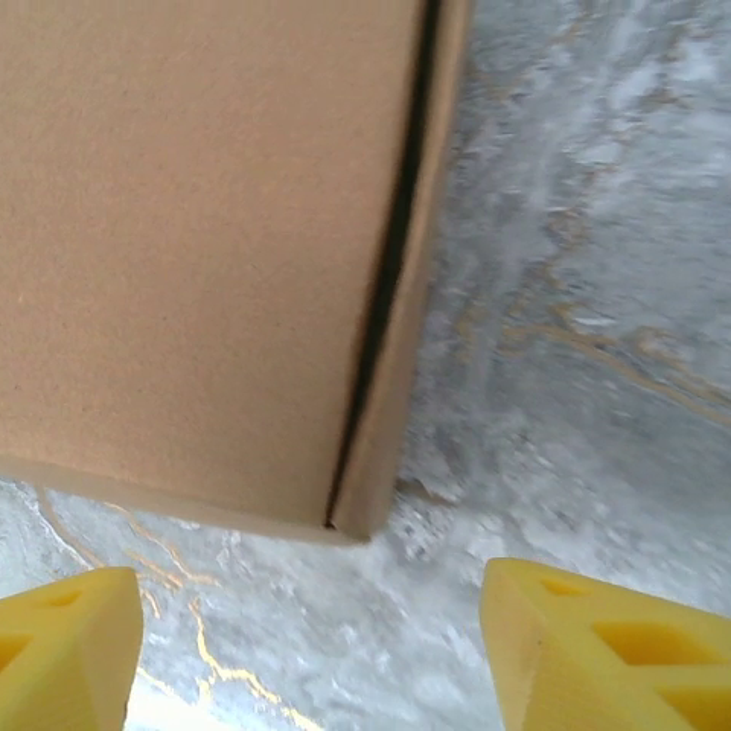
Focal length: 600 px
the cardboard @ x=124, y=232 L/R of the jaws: left
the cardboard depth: 14 centimeters
